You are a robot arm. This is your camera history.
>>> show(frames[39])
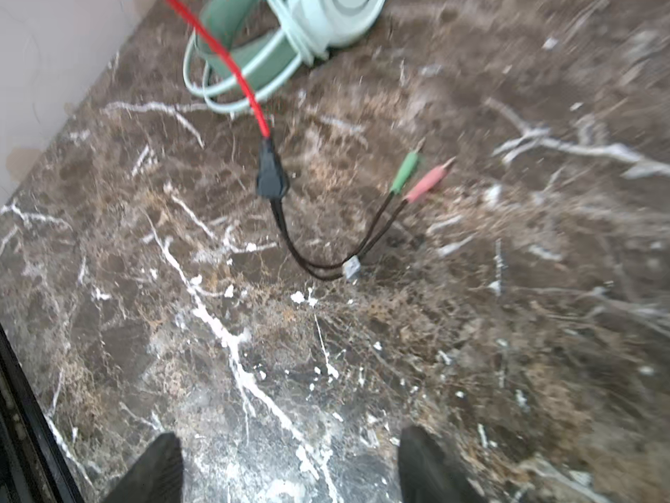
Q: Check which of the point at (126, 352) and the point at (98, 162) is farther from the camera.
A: The point at (98, 162).
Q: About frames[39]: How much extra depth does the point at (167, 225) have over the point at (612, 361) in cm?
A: Approximately 13.9 centimetres.
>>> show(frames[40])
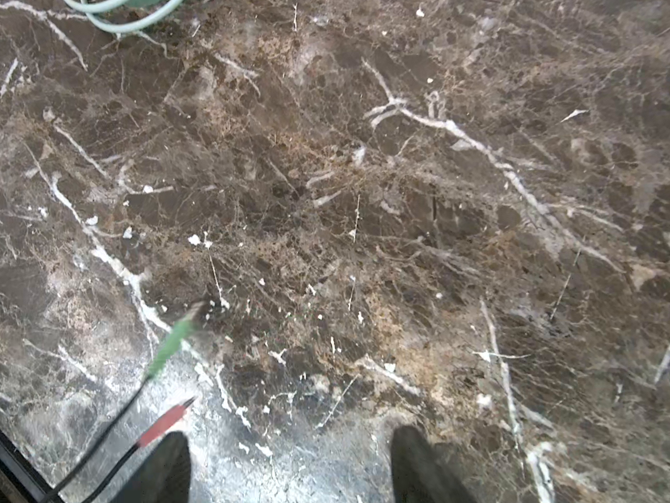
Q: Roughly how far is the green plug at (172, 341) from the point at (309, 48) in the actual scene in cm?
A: Approximately 25.4 centimetres.
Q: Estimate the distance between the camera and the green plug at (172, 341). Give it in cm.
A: Approximately 27.0 centimetres.
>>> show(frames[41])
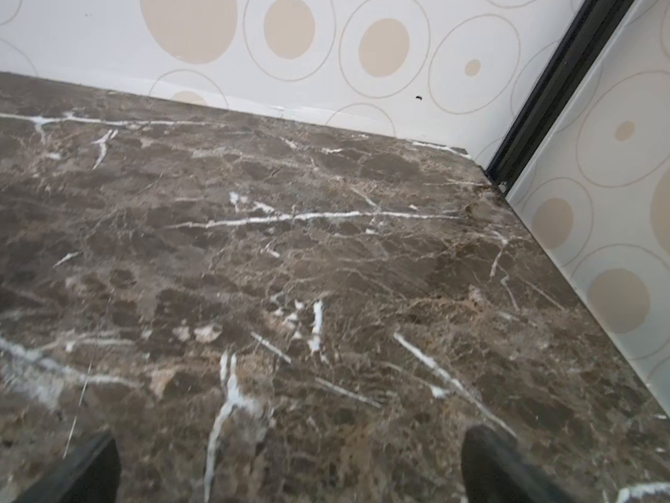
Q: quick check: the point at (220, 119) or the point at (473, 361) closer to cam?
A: The point at (473, 361).
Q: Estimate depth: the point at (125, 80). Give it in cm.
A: Approximately 39.4 centimetres.
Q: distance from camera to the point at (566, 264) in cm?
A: Approximately 43.6 centimetres.
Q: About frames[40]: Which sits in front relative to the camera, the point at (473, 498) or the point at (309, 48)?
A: The point at (473, 498).
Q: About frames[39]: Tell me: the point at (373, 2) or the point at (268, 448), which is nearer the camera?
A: The point at (268, 448).
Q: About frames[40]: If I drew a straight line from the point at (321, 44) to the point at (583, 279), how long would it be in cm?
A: Approximately 25.5 centimetres.
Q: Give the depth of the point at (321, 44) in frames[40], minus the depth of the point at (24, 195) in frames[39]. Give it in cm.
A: -15.9 centimetres.
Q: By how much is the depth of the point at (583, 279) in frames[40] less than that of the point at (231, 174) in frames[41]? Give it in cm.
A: 7.4 centimetres.
